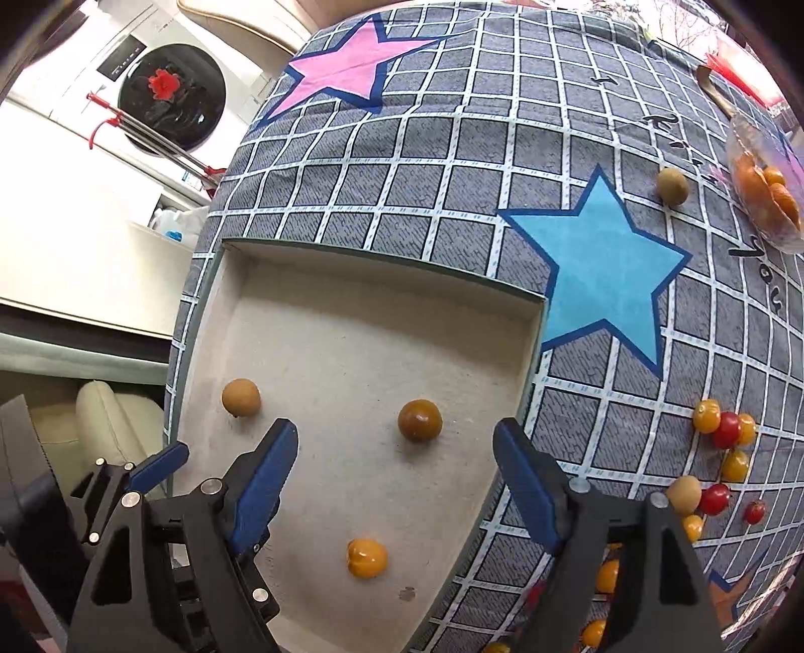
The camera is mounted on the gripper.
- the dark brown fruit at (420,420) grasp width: 0.8 inches.
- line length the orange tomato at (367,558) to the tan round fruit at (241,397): 4.9 inches.
